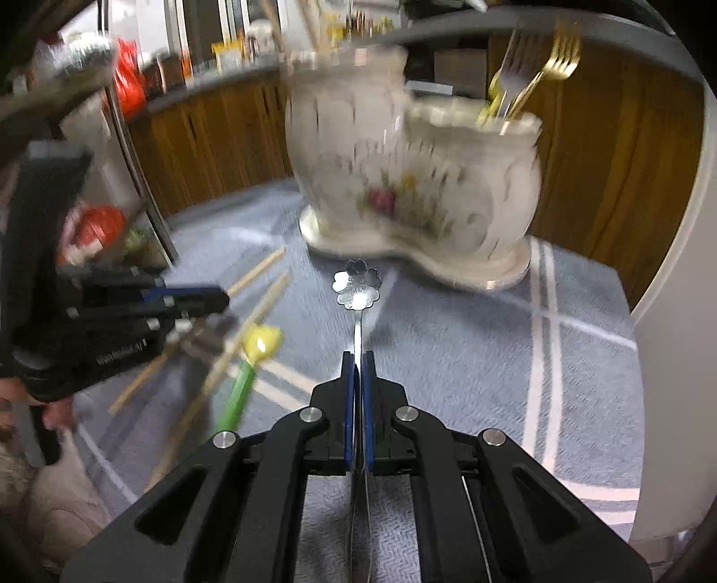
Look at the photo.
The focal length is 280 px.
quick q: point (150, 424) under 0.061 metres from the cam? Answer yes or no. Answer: No.
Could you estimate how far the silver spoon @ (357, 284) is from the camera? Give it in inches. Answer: About 5.9 inches.
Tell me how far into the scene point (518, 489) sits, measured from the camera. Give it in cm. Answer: Roughly 4.5 centimetres from the viewpoint.
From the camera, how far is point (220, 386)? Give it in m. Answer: The camera is 0.151 metres from point (220, 386).
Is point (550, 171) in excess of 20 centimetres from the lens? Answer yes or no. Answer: Yes.
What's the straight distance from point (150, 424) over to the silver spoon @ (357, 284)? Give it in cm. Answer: 16.5 centimetres or so.
